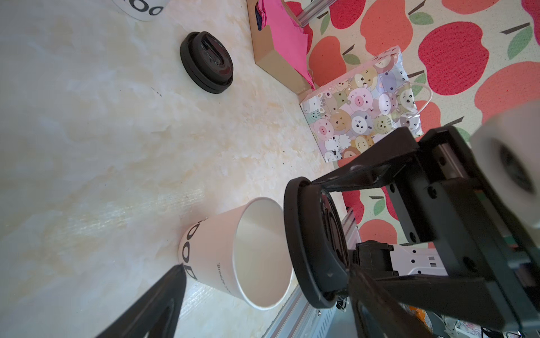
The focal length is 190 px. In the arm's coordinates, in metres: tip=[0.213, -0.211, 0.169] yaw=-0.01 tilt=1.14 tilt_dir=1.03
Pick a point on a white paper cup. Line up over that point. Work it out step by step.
White paper cup: pixel (222, 251)
Spot straight below the gripper: (144, 268)
Gap right in the image ≈ 0.019 m
Gap up in the image ≈ 0.012 m
Image right, in the arm's axes = (cos(yaw), sin(yaw)) = (cos(-0.01), sin(-0.01)) = (1.000, -0.010)
Image up, in the arm's axes = (-sin(yaw), cos(yaw)) = (0.010, 1.000)
Move = gap right * image right + gap up * image up = 0.019 * (1.000, -0.010) + 0.012 * (0.010, 1.000) = (0.019, 0.012) m
New position = tip + move = (0.213, -0.211) + (0.019, 0.012) = (0.232, -0.199) m
Distance to move = sqrt(0.019^2 + 0.012^2) = 0.022 m
Lined up already (within 0.02 m)? 0.022 >= 0.02, so no
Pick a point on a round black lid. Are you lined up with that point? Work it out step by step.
Round black lid: pixel (312, 248)
Spot straight below the gripper: (144, 268)
Gap right in the image ≈ 0.033 m
Gap up in the image ≈ 0.012 m
Image right, in the arm's axes = (cos(yaw), sin(yaw)) = (cos(-0.01), sin(-0.01)) = (1.000, -0.010)
Image up, in the arm's axes = (-sin(yaw), cos(yaw)) = (0.010, 1.000)
Move = gap right * image right + gap up * image up = 0.033 * (1.000, -0.010) + 0.012 * (0.010, 1.000) = (0.033, 0.012) m
New position = tip + move = (0.213, -0.211) + (0.033, 0.012) = (0.246, -0.199) m
Distance to move = sqrt(0.033^2 + 0.012^2) = 0.035 m
Lined up (within 0.02 m)? 0.035 >= 0.02, so no
